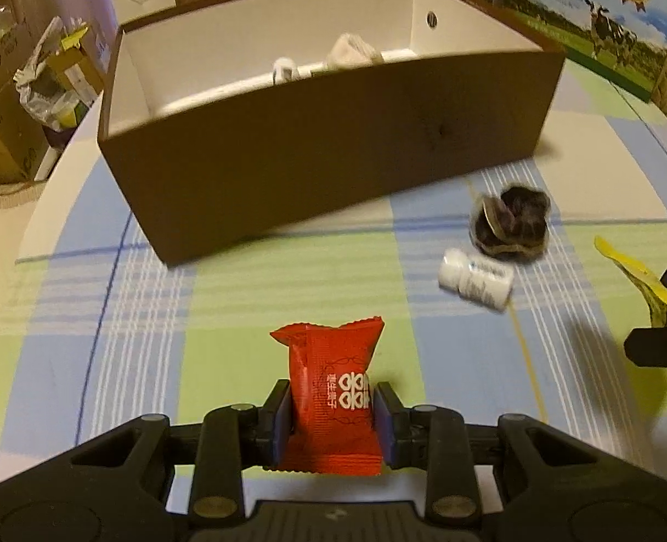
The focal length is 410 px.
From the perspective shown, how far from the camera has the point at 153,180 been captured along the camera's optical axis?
22.2 centimetres

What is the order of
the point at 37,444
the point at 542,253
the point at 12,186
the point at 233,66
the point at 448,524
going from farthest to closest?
the point at 12,186 → the point at 233,66 → the point at 542,253 → the point at 37,444 → the point at 448,524

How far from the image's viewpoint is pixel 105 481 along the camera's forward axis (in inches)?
2.31

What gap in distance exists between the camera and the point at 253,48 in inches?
15.84

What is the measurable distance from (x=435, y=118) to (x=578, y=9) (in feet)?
1.385

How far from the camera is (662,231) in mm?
292

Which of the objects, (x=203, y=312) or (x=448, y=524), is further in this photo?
(x=203, y=312)

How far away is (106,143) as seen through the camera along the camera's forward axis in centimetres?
19.0

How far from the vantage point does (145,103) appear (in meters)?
0.387

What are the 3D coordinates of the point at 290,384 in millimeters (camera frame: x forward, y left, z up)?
(145, 16, -41)

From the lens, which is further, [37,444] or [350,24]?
[350,24]

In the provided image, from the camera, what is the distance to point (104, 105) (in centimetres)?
21.4

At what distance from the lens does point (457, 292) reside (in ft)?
0.872

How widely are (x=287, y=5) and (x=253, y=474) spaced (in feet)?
1.428

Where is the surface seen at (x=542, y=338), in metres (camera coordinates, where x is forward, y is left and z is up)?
(0.241, -0.137, -0.043)

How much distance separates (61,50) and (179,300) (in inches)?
37.54

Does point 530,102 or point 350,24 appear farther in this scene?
point 350,24

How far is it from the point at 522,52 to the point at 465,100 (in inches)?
2.33

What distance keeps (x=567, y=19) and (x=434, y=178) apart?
16.45 inches

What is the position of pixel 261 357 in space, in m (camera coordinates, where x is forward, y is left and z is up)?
(0.242, 0.044, -0.052)

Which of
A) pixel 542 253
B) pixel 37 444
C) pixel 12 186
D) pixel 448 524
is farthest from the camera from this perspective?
pixel 12 186

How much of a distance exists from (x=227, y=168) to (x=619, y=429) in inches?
11.62

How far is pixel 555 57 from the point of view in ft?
0.827
